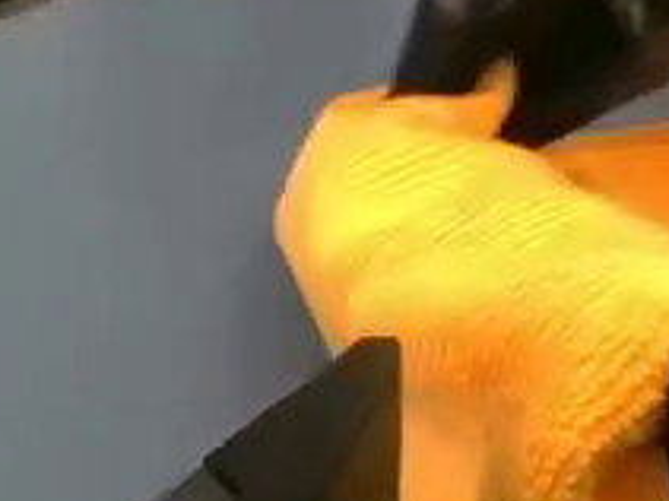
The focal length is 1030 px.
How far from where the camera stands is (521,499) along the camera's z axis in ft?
0.35

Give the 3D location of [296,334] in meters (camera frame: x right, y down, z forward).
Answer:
(-0.007, 0.017, 0.208)

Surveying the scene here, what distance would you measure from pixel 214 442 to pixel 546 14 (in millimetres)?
97

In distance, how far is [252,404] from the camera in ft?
0.64

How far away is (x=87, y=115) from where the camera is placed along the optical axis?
0.817 ft

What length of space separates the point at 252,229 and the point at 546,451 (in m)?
0.13

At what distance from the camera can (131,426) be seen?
185 millimetres

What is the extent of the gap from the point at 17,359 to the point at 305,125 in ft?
0.32

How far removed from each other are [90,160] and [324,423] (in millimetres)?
168

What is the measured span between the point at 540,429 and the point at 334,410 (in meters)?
0.03

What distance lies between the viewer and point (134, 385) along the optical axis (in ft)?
0.63

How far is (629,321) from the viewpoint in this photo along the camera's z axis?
0.346 feet

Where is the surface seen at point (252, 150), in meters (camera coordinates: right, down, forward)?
(-0.019, -0.024, 0.250)

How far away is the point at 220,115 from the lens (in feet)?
0.84

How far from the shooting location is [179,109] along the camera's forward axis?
25.6cm

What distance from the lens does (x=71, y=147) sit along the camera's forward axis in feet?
0.79

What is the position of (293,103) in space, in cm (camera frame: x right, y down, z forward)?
(-1.0, -3.8, 26.5)
